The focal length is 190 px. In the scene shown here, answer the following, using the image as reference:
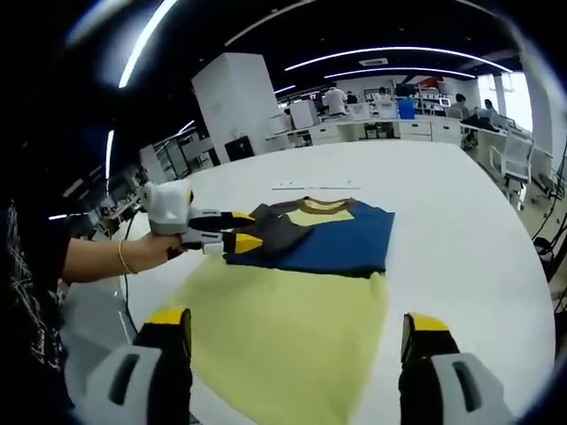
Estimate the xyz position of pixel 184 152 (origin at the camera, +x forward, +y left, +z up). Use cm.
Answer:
(496.9, 351.6, 239.7)

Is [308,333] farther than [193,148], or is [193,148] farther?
[193,148]

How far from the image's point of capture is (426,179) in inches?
16.56

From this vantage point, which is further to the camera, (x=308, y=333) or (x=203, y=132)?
(x=203, y=132)

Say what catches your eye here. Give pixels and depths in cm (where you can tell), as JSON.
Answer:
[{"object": "garment", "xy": [332, 244], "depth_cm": 31.1}, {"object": "grey sleeve", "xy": [270, 232], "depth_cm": 39.5}, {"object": "thin pale strip", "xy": [310, 186], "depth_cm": 55.8}, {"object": "yellow panel", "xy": [289, 328], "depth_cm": 21.0}, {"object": "white table", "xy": [460, 221]}, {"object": "brown-trimmed collar", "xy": [324, 205], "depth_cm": 42.7}]

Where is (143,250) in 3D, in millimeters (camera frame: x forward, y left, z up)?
(211, 224, -35)

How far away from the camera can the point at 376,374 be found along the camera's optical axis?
132mm

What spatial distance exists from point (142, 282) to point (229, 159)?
3.063 meters

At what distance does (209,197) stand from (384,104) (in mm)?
2218

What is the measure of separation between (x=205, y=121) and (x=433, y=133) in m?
3.546

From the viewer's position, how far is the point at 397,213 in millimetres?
339

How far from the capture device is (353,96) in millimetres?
4834

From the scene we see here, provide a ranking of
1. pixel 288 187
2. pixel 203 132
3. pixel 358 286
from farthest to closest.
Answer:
pixel 203 132 → pixel 288 187 → pixel 358 286

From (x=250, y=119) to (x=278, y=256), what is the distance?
114.21 inches

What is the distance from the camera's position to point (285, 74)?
456.3cm

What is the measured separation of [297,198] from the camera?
51.2 cm

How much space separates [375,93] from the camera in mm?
4321

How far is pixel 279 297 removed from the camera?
25.5 cm
